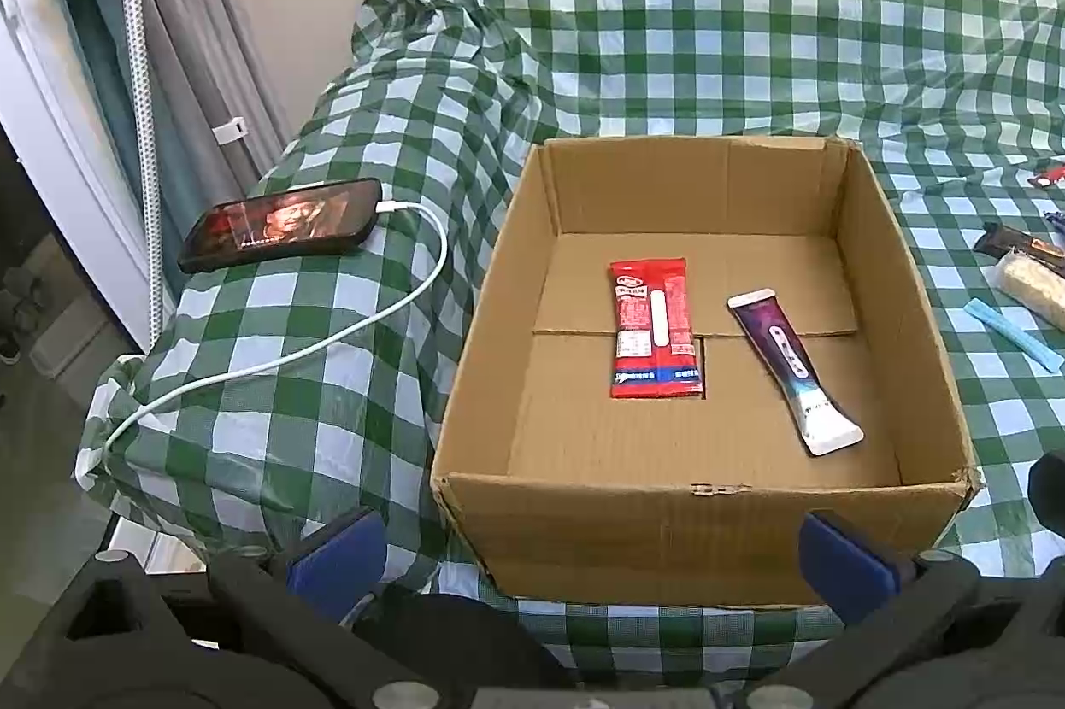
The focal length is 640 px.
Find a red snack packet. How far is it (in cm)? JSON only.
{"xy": [655, 346], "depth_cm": 46.8}
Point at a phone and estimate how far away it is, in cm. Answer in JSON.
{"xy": [326, 219], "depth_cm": 40.7}
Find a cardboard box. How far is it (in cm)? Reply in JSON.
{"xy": [579, 492], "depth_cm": 29.3}
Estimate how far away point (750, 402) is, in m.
0.437
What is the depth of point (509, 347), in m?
0.435
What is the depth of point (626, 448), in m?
0.423
